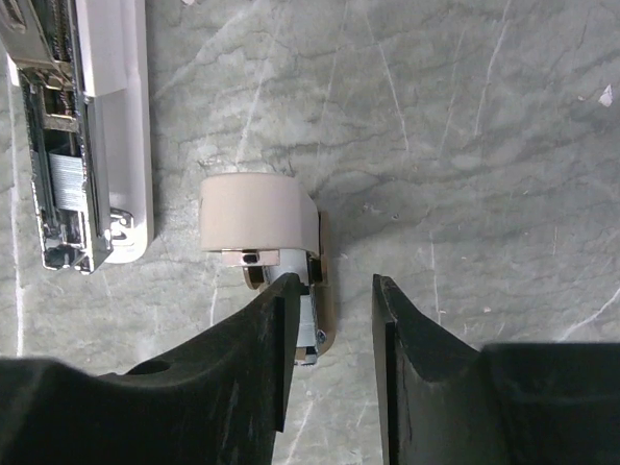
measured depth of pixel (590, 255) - 16 centimetres
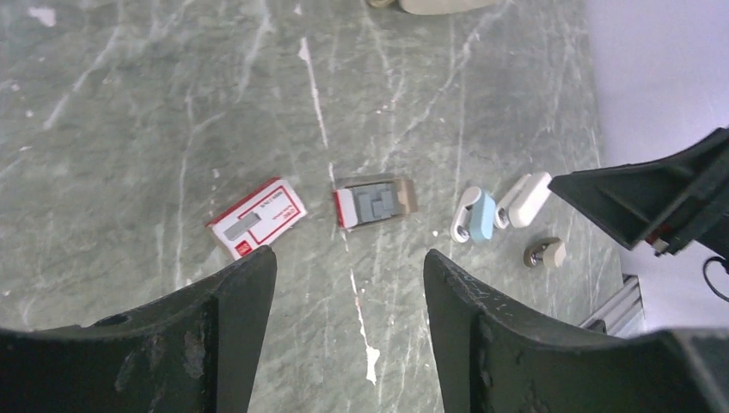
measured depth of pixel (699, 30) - 60 centimetres
